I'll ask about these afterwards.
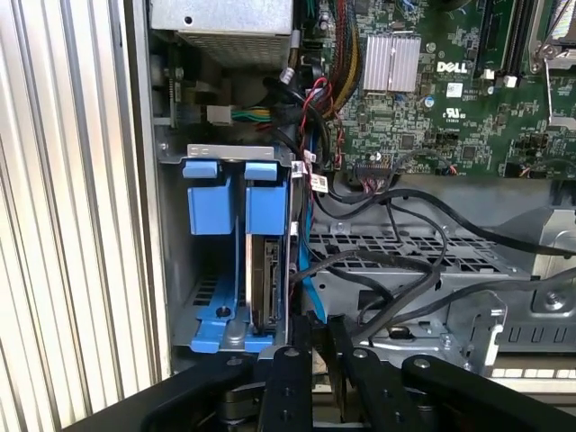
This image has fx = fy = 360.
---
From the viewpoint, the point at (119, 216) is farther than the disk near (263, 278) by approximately 13 cm.
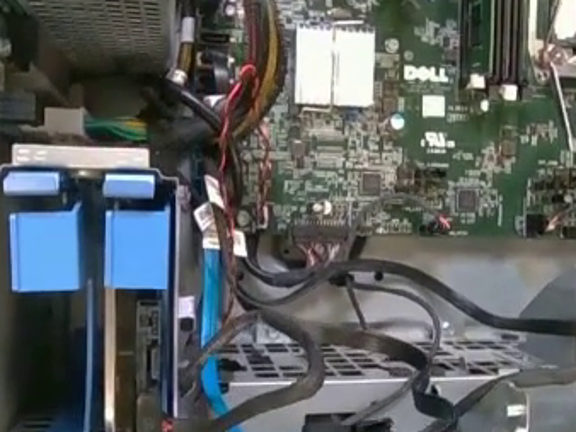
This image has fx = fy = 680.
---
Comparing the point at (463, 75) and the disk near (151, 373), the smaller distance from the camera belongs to the disk near (151, 373).
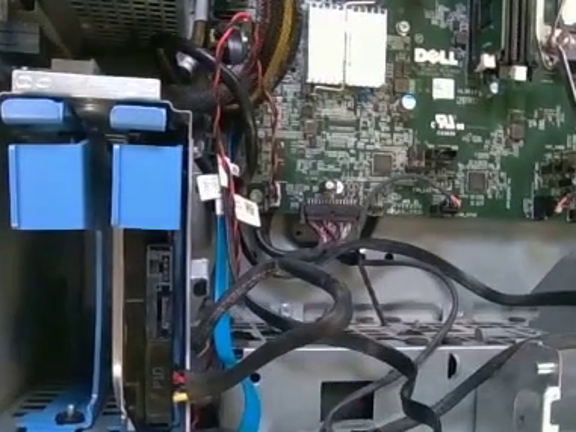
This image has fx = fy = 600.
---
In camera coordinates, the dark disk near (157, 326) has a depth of 19 cm.
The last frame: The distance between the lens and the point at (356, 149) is 34 cm.
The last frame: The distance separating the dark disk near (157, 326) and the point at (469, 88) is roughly 24 cm.
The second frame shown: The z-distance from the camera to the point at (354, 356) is 34 cm.
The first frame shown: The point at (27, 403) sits 39 cm from the camera.
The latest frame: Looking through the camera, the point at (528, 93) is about 36 cm away.
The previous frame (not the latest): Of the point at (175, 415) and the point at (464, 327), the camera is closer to the point at (175, 415).
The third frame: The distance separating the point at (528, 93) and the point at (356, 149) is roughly 11 cm.
